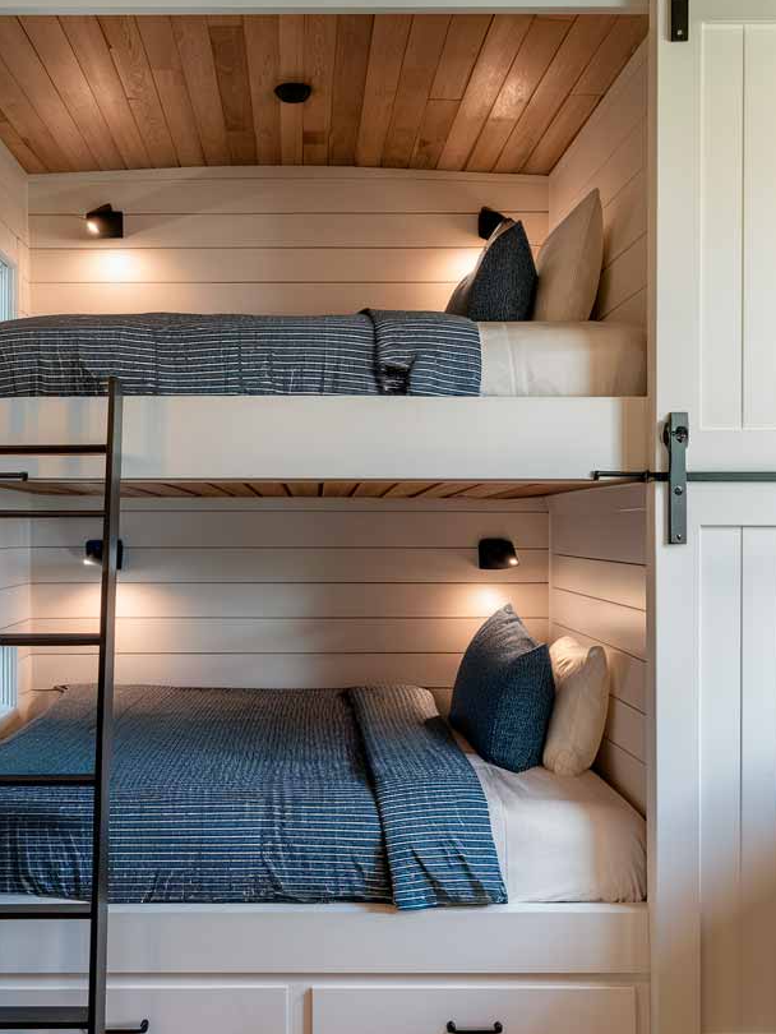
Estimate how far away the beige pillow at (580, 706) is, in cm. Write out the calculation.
Endpoints: (578, 639), (570, 776)
Actual size ~ 38.8 cm
Size in pixels = sqrt((578 - 570)**2 + (776 - 639)**2) = 137 px
Focal length ~ 970 px
Depth = focal length * actual size / size in pixels = 970 * 38.8 / 137 = 274.7 cm
